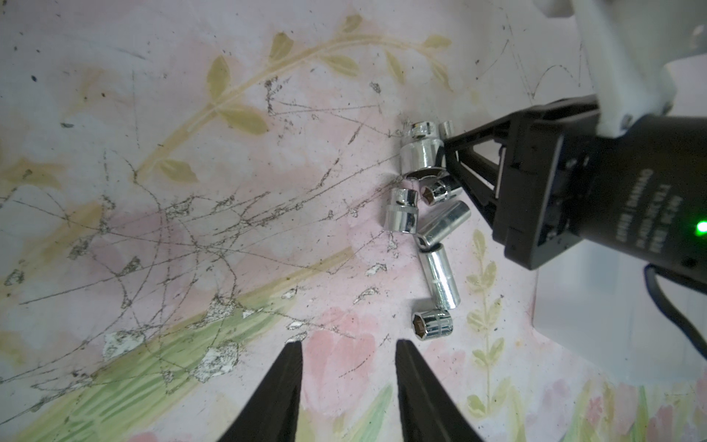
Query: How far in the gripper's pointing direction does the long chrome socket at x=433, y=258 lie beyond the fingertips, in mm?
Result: 91 mm in the pointing direction.
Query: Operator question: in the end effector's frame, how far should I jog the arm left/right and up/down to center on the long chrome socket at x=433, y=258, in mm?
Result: The gripper should go 64 mm to the right and 24 mm down.
